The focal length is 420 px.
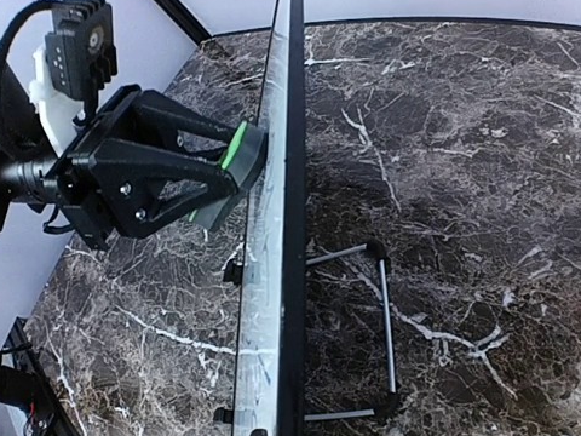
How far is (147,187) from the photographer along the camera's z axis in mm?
234

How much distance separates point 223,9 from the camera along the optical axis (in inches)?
29.50

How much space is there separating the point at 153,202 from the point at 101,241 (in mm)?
42

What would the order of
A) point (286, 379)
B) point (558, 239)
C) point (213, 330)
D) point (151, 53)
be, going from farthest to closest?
point (151, 53) → point (213, 330) → point (558, 239) → point (286, 379)

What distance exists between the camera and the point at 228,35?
31.47 inches

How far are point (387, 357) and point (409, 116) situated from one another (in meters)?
0.25

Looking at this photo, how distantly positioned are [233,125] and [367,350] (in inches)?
15.28

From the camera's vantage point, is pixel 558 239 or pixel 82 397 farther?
pixel 82 397

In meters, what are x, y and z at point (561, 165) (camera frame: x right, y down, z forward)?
(0.238, -0.048, 0.311)

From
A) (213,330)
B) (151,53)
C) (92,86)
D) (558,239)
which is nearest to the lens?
(92,86)

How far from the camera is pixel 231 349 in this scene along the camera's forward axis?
40.0cm

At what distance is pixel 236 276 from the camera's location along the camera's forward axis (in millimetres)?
442

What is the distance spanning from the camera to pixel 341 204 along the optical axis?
1.373 ft

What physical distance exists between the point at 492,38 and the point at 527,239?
0.26 meters

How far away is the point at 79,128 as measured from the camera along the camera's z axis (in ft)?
0.72

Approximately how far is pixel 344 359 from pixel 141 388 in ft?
0.84

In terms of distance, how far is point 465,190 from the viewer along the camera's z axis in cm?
35.1

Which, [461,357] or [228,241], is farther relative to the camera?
[228,241]

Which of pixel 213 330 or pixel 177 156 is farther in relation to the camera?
pixel 213 330

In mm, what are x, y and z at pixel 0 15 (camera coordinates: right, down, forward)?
(-512, -368, 554)

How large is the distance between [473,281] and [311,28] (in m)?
0.49

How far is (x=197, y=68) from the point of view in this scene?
763 millimetres

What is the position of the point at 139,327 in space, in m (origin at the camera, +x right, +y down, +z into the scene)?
(-0.190, 0.138, 0.488)
